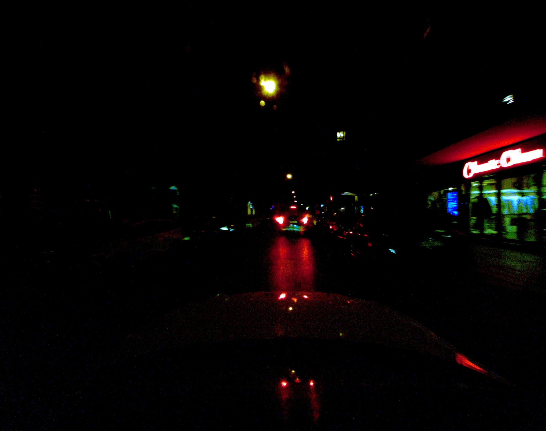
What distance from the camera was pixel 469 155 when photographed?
324 inches

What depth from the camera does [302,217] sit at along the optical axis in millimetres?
13399

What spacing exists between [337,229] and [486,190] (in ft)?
25.6

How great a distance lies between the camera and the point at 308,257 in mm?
6948

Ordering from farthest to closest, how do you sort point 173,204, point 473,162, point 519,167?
point 173,204 → point 473,162 → point 519,167

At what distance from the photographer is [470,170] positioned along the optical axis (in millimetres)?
8090

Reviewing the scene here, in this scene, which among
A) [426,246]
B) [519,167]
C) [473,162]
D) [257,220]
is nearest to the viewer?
[426,246]

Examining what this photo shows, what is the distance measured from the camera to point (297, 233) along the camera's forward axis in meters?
13.5

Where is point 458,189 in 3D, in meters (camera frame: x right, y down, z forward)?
(7.95, -1.07, 8.92)

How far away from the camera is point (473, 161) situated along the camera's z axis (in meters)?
7.99

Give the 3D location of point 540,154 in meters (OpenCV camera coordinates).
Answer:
(7.51, -1.67, 5.82)

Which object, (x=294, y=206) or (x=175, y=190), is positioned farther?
(x=175, y=190)

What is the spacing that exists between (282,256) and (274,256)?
0.99 ft

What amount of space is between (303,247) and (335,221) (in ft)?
5.87

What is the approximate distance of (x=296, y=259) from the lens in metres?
6.72

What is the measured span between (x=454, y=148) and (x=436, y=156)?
1058 mm

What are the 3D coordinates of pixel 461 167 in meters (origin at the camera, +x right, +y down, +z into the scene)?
(7.86, -1.96, 8.71)

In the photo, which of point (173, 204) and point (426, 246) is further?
point (173, 204)

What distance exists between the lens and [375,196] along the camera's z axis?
18.8 m

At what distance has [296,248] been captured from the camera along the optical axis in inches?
333

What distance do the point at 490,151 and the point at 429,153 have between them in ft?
5.87

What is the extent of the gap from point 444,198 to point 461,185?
5.43ft

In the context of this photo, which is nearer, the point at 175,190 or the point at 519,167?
the point at 519,167
